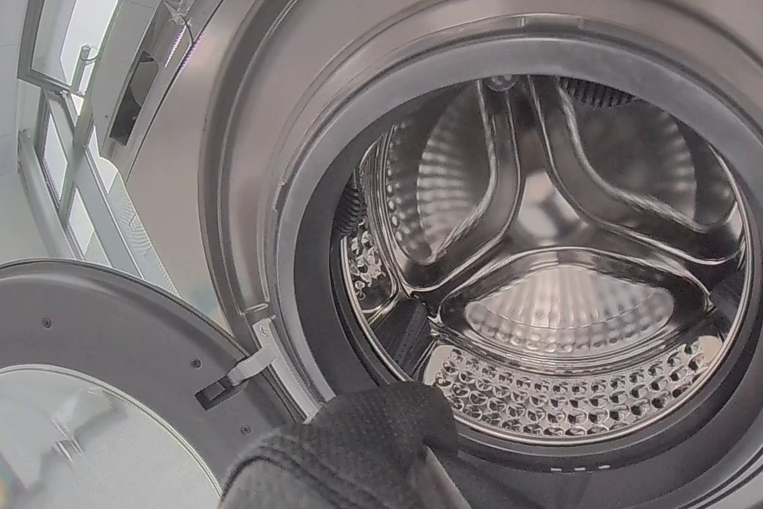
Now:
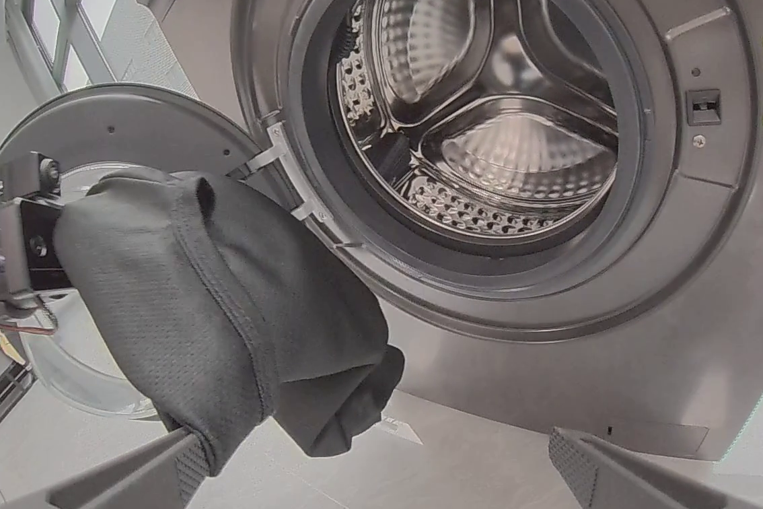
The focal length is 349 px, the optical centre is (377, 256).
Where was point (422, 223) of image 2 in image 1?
[464, 430]
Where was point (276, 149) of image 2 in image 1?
[266, 353]
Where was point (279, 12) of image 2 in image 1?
[262, 171]
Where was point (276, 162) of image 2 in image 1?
[267, 370]
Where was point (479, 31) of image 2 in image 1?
[502, 174]
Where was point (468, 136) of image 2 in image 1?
[498, 295]
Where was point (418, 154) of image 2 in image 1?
[437, 321]
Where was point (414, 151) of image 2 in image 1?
[433, 318]
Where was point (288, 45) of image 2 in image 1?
[277, 219]
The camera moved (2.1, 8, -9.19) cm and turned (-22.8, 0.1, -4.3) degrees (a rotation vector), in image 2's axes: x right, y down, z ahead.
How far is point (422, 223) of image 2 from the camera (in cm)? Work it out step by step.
Same point in image 1: (464, 430)
Lens distortion: too large to triangulate
Depth by eye ≈ 42.6 cm
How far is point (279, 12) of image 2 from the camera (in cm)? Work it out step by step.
Same point in image 1: (262, 171)
Lens distortion: too large to triangulate
Depth by eye ≈ 26.5 cm
